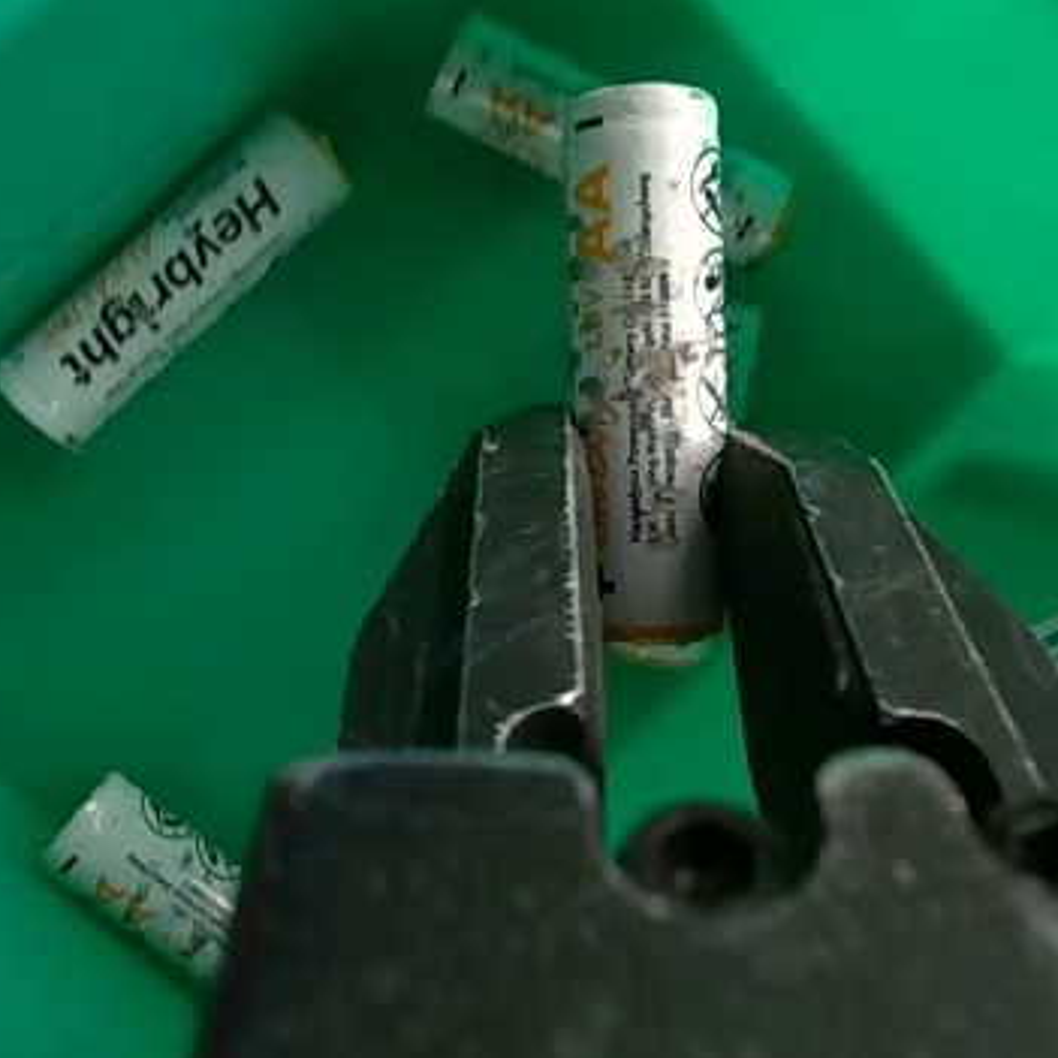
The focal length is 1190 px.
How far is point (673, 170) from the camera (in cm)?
10.8
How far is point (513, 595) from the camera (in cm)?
7.4
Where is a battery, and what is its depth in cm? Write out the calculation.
Pixel: (266, 191)
Edges: (24, 417), (320, 142)
Size in pixels = sqrt((320 - 24)^2 + (417 - 142)^2) = 404 px
True size: about 5.2 cm
Depth = focal length * true size / size in pixels = 1190 * 5.2 / 404 = 15.3 cm
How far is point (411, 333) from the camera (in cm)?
17.2
